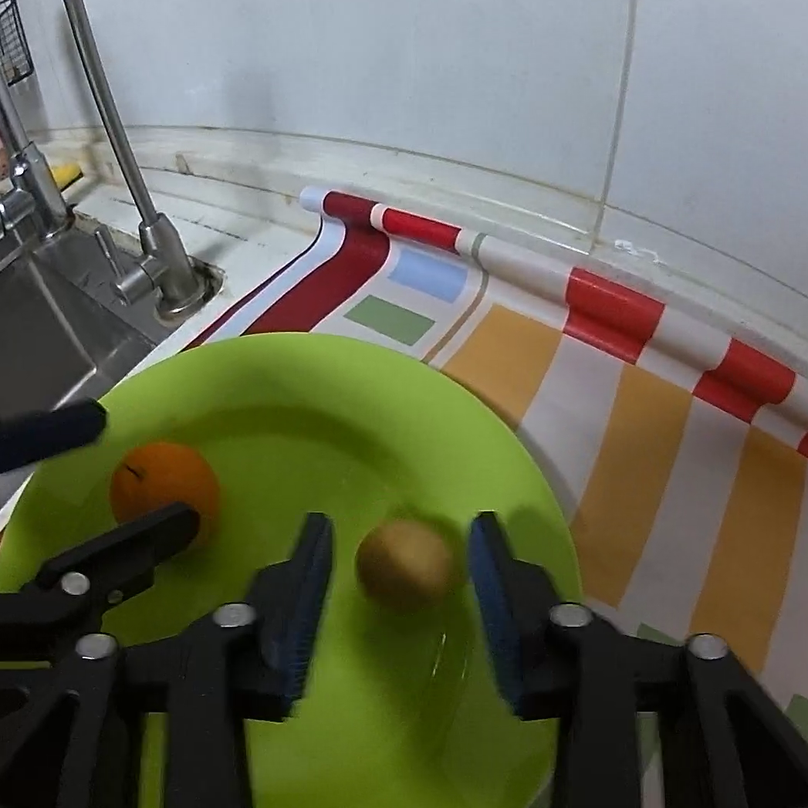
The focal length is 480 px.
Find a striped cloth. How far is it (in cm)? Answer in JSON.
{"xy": [740, 485], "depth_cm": 16.2}
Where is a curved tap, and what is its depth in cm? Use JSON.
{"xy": [113, 134], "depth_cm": 18.6}
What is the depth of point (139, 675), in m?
0.061
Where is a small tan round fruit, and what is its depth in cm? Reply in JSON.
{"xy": [404, 563], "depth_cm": 12.8}
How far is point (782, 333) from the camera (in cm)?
15.7
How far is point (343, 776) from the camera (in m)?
0.108
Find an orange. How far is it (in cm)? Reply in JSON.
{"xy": [165, 485], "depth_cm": 13.9}
